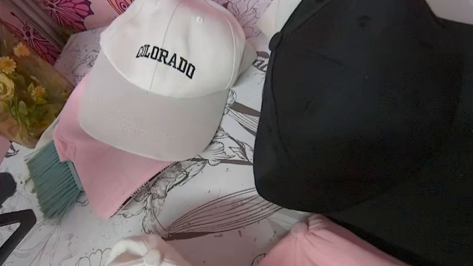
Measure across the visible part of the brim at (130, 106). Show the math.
Actual size: about 17.1 cm
Opposite edges: (84, 92), (215, 132)
Apparent size = sqrt((215 - 84)^2 + (132 - 92)^2) = 137 px
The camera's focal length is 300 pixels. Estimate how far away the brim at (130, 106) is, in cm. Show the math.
Distance = focal length * actual size / apparent size = 300 * 17.1 / 137 = 37.4 cm
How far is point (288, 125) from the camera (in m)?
0.232
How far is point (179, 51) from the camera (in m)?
0.349
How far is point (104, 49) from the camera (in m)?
0.388
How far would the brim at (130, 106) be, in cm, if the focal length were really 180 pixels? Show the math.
Distance = focal length * actual size / apparent size = 180 * 17.1 / 137 = 22.5 cm
